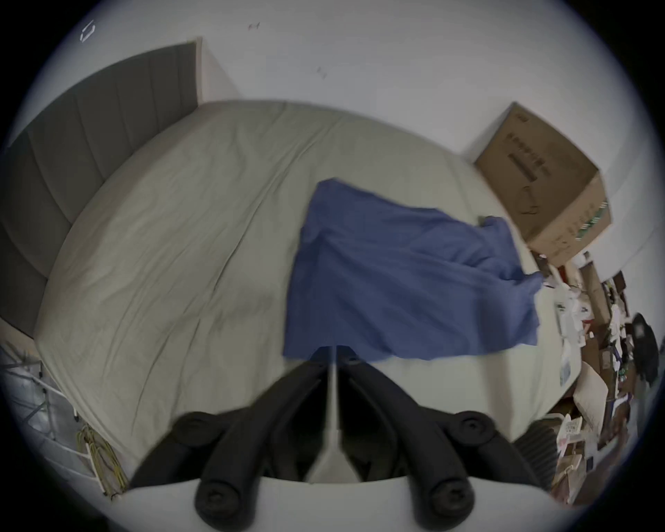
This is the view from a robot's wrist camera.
The scene depth at point column 381, row 297 is 242 millimetres.
Between point column 242, row 263 and point column 219, row 204, the one more in the foreground is point column 242, row 263.
Point column 436, row 361 appears at a camera distance of 218 millimetres.
The distance from the camera to point column 307, row 179 comes out to 326 millimetres.
Point column 418, row 322 appears at a camera distance of 234 millimetres.
Point column 343, row 253 sits 262 millimetres from the camera.
